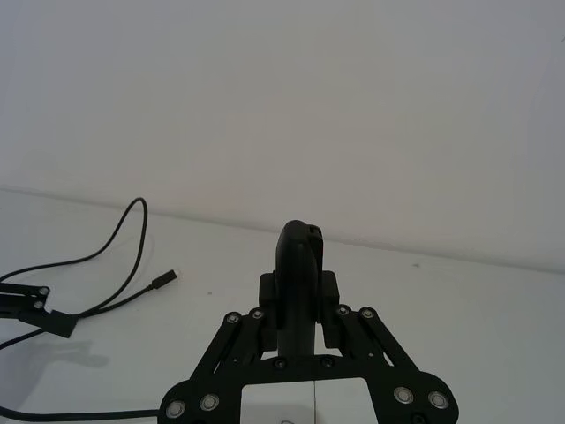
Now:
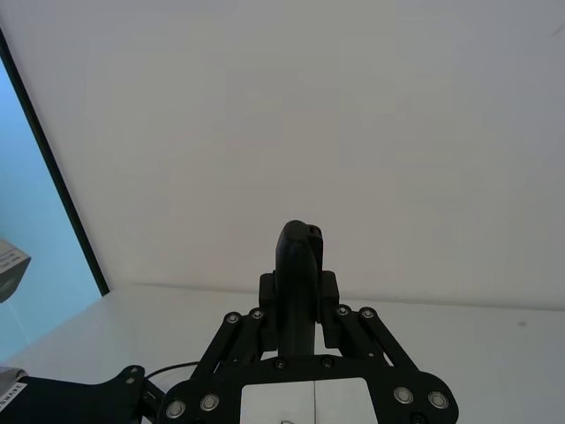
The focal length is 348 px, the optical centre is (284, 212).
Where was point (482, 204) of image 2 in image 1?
[406, 144]
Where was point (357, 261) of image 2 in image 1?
[272, 188]
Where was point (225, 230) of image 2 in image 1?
[129, 133]
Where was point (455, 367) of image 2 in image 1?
[351, 296]
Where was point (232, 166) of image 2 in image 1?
[147, 52]
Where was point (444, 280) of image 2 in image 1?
[355, 219]
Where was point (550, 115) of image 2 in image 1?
[486, 60]
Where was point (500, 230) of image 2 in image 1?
[417, 174]
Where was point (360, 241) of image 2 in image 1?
[279, 166]
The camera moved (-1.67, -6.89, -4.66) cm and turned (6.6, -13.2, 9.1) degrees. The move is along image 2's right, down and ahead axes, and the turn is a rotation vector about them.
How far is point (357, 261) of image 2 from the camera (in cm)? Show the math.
Same point in image 1: (272, 188)
Lens distortion: small
Without the rotation = (272, 188) rotated by (-6.6, 13.2, -9.1) degrees = (352, 224)
Disparity in y = 224 - 261 = -37 px
Pixels from centre = 224 - 212 = 12 px
Depth = (focal length × move down - pixels from centre × move ahead) / disparity = (348 × (-6.89) - 12 × (-4.66)) / (-37) = (-2397.72 - (-55.92)) / (-37) = -2341.8 / (-37) = 63.3 cm
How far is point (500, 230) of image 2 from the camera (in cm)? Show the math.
Same point in image 1: (417, 174)
Lens distortion: small
Without the rotation = (417, 174) rotated by (-6.6, 13.2, -9.1) degrees = (512, 182)
Disparity in y = 182 - 230 = -48 px
Pixels from centre = 182 - 212 = -30 px
Depth = (focal length × move down - pixels from centre × move ahead) / disparity = (348 × (-6.89) - (-30) × (-4.66)) / (-48) = (-2397.72 - 139.8) / (-48) = -2537.52 / (-48) = 52.9 cm
